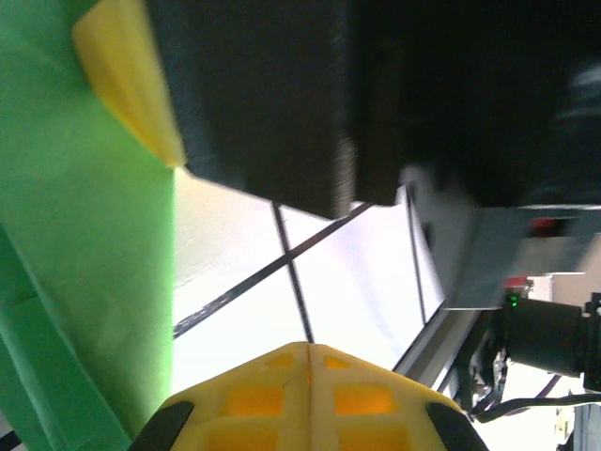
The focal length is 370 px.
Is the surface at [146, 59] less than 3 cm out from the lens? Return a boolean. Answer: false
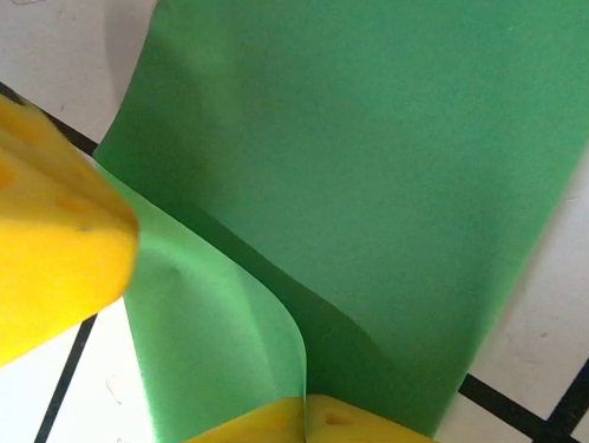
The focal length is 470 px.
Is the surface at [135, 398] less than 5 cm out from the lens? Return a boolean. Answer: false
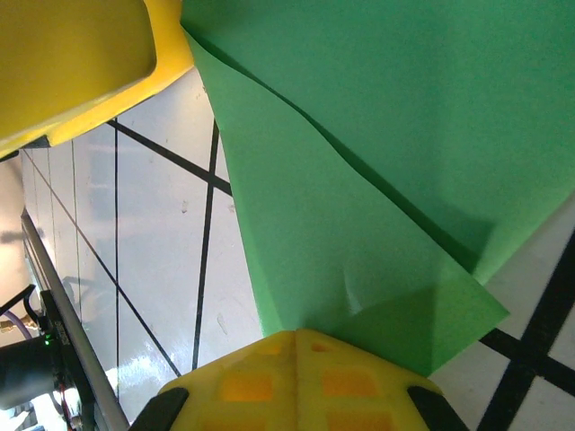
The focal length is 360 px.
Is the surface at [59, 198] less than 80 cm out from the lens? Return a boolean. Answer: true
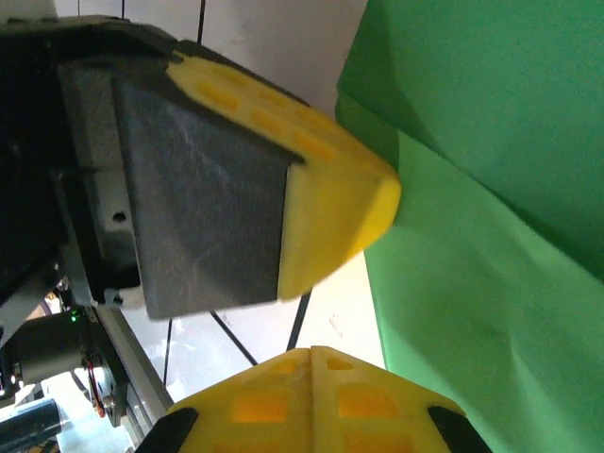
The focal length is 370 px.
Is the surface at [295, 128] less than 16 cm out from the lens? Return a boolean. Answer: true
